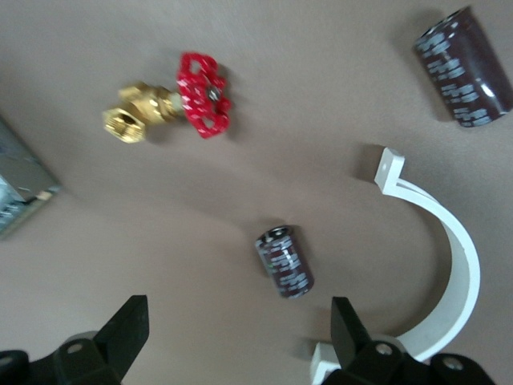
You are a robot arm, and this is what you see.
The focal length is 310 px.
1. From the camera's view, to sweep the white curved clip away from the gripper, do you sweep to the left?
No
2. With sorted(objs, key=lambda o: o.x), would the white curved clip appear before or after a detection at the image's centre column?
After
